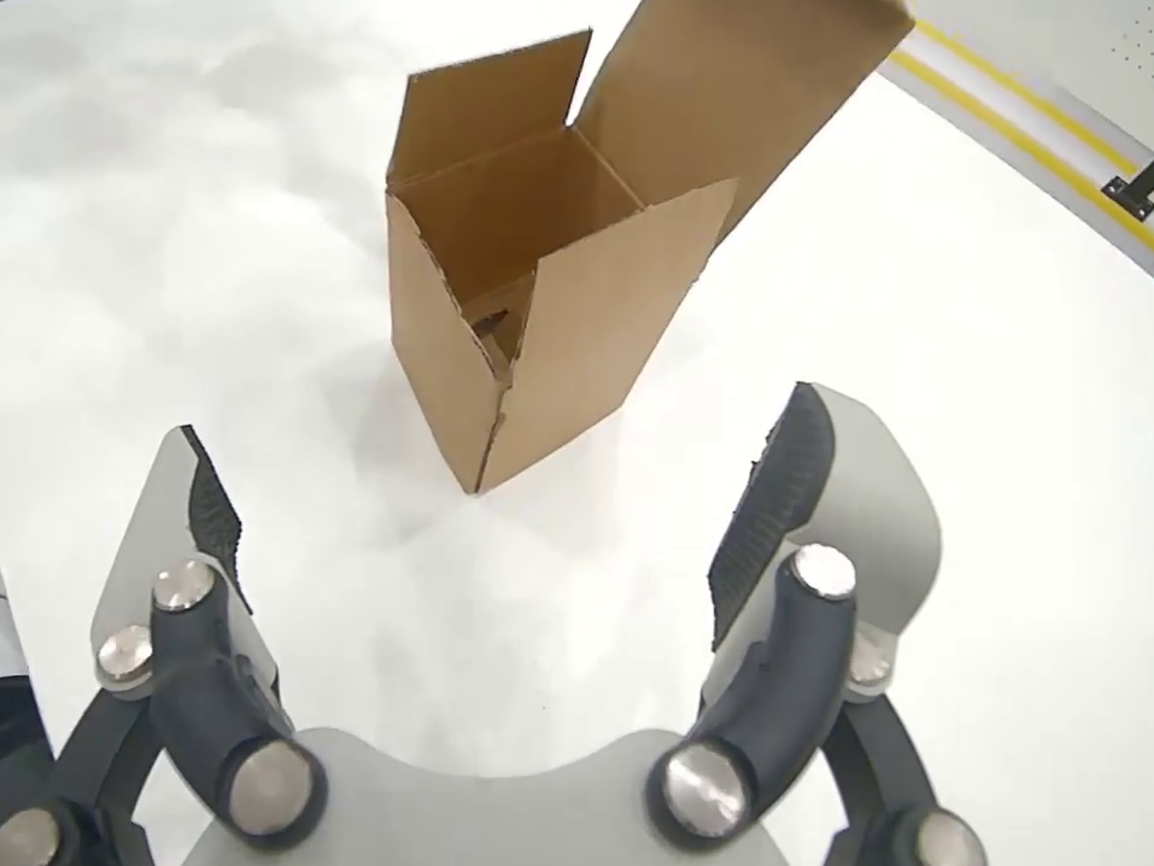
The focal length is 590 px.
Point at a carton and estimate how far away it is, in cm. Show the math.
Location: (748, 72)
Endpoints: (460, 63), (708, 255)
Apparent size = sqrt((708 - 460)^2 + (255 - 63)^2) = 314 px
Real size: about 9.4 cm
Depth = focal length * real size / apparent size = 590 * 9.4 / 314 = 17.7 cm
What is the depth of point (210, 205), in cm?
29.3
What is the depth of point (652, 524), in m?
0.232
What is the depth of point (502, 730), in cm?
19.2
